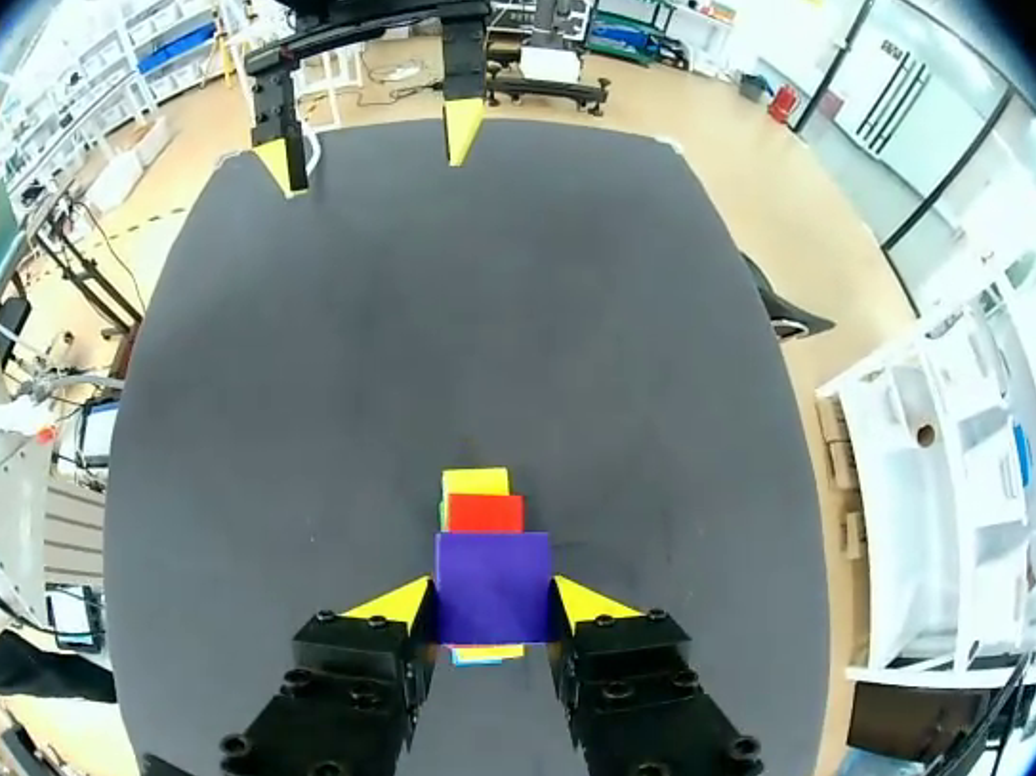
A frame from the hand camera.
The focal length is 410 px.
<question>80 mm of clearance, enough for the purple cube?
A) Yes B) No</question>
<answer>A</answer>
